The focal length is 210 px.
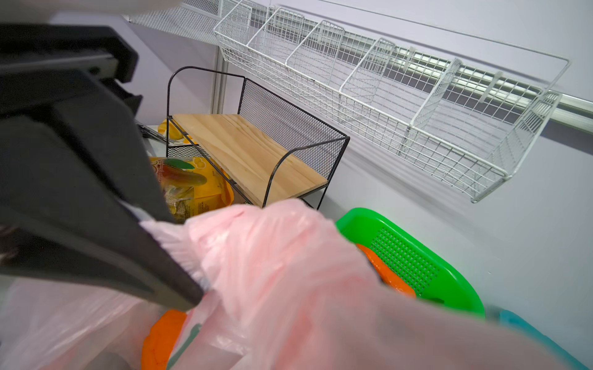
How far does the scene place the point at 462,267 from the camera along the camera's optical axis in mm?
400

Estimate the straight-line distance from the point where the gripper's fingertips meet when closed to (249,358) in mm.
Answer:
30

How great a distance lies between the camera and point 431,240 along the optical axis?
42.6 cm

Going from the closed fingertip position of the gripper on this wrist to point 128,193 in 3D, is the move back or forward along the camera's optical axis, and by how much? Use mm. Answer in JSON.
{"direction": "back", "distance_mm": 19}

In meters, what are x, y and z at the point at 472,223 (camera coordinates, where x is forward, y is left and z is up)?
(0.376, -0.313, -0.077)

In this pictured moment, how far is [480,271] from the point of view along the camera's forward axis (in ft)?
1.26

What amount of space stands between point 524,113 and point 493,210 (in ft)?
0.50

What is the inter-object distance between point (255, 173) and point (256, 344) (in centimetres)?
27.2

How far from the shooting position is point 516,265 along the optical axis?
34.9 cm

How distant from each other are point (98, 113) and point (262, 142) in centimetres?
35.1

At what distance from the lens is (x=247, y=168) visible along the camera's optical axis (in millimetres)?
329

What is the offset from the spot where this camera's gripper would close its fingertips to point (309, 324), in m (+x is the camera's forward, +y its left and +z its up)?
(-0.032, -0.004, 0.009)

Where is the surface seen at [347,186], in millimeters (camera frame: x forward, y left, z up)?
(519, -119, -19)

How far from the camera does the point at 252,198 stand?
0.28 m

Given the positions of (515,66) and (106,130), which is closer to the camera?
(106,130)

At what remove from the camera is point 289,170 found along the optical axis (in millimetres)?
363

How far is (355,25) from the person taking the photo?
1.361 ft

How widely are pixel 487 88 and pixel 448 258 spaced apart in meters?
0.29

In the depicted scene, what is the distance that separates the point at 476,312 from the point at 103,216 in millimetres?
488

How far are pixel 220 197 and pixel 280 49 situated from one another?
39.0 cm

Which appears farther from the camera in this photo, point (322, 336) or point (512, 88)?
point (512, 88)

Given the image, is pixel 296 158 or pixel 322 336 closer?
pixel 322 336

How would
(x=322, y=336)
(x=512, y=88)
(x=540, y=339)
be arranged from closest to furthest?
(x=322, y=336) → (x=512, y=88) → (x=540, y=339)

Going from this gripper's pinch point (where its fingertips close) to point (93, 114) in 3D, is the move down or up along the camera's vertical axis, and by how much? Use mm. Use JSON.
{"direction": "up", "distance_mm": 72}

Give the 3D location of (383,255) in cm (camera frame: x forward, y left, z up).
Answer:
(47.4, -19.1, -16.5)

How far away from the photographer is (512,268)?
0.35 meters

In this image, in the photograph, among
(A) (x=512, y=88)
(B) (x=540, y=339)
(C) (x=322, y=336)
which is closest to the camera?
(C) (x=322, y=336)
